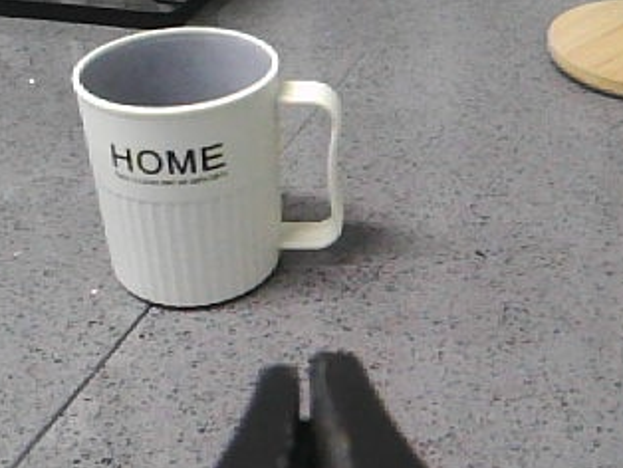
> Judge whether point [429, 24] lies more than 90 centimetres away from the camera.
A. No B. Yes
A
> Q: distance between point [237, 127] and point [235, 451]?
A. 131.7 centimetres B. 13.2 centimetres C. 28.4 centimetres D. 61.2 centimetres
C
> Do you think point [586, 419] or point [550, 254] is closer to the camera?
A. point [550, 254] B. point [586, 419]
B
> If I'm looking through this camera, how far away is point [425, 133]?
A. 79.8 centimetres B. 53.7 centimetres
B
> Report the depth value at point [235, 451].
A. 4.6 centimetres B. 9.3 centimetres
B
